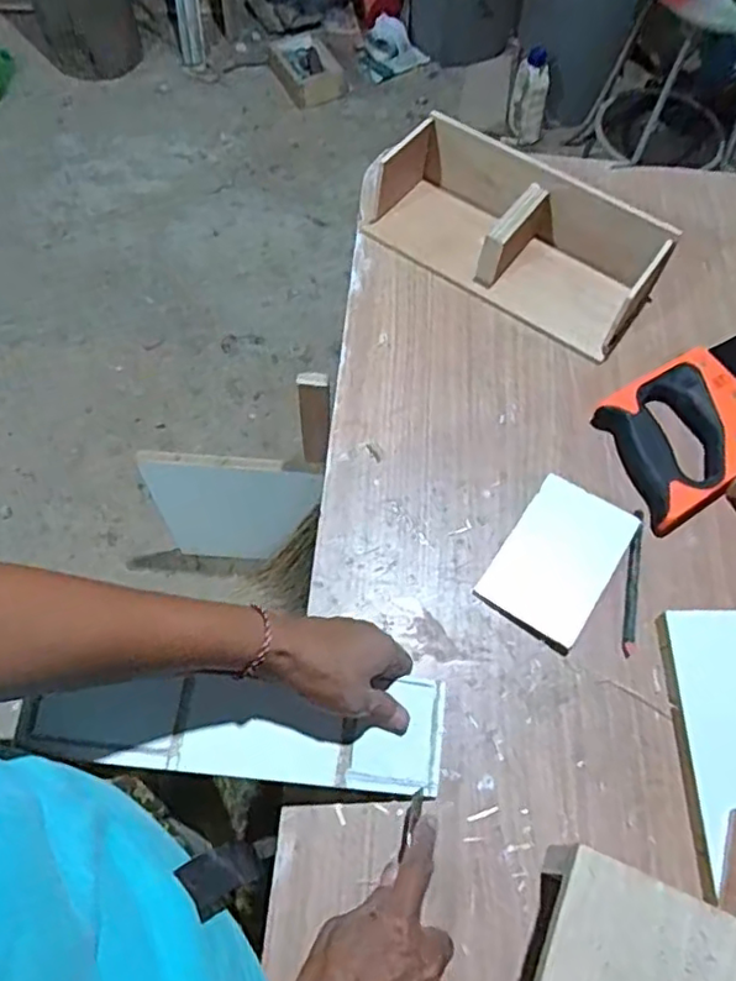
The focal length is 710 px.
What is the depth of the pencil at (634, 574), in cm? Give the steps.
Edges: (637, 510), (626, 658)
True size parallel to the image plane: about 11.2 cm
Size in pixels = sqrt((637 - 626)^2 + (658 - 510)^2) = 148 px
Distance = focal length * true size / size in pixels = 710 * 11.2 / 148 = 53.7 cm
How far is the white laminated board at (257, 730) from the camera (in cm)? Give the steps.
Edges: (16, 735), (443, 735)
True size parallel to the image plane: about 26.3 cm
Size in pixels = 443 - 16 = 427 px
Distance = focal length * true size / size in pixels = 710 * 26.3 / 427 = 43.7 cm
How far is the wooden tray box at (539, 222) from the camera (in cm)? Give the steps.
Edges: (378, 158), (643, 305)
True size parallel to the image plane: about 28.2 cm
Size in pixels = sqrt((643 - 378)^2 + (305 - 158)^2) = 303 px
Distance = focal length * true size / size in pixels = 710 * 28.2 / 303 = 66.1 cm
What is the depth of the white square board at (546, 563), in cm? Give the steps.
Edges: (600, 498), (518, 625)
True size parallel to the image plane: about 11.5 cm
Size in pixels = sqrt((600 - 518)^2 + (625 - 498)^2) = 151 px
Distance = focal length * true size / size in pixels = 710 * 11.5 / 151 = 54.1 cm
